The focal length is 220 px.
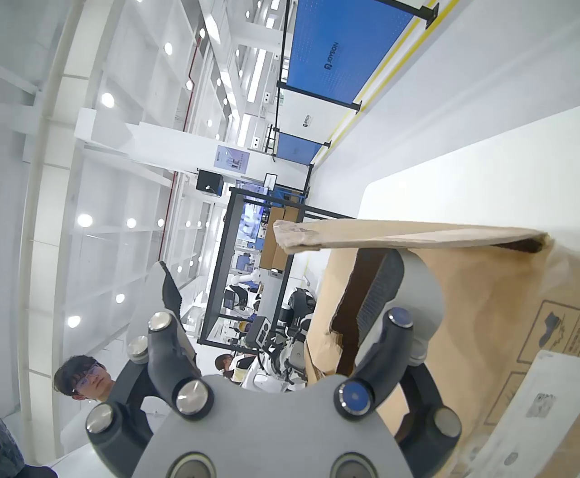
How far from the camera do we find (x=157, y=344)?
0.070 m

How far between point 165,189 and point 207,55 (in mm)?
3215

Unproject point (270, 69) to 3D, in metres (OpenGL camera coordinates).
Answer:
(-0.406, 4.105, -5.118)

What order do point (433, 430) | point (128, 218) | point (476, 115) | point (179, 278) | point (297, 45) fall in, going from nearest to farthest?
point (433, 430) < point (476, 115) < point (297, 45) < point (128, 218) < point (179, 278)

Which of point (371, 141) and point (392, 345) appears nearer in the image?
point (392, 345)

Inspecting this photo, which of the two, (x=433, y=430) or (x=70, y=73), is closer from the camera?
(x=433, y=430)

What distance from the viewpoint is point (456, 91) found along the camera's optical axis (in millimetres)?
1202

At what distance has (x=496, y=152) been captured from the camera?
288mm

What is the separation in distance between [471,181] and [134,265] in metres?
5.783

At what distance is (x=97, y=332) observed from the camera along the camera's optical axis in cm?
396.3

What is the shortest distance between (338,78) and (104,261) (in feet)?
15.973

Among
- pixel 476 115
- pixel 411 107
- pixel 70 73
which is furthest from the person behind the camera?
pixel 70 73

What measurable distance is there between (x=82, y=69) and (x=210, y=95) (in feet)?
9.148

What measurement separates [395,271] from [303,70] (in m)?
3.237

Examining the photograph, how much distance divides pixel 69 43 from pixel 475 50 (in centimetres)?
476.7

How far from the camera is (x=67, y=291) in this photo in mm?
3311

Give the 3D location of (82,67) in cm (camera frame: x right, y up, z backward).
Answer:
(-291.4, 244.4, -278.2)

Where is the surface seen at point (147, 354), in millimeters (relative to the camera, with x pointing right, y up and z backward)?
(-49, -41, -75)

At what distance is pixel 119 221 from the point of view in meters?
4.180

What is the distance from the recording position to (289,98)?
315.7cm

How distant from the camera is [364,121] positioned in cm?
255.1

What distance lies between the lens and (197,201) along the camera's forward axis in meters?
5.946

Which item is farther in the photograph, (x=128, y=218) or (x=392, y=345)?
(x=128, y=218)
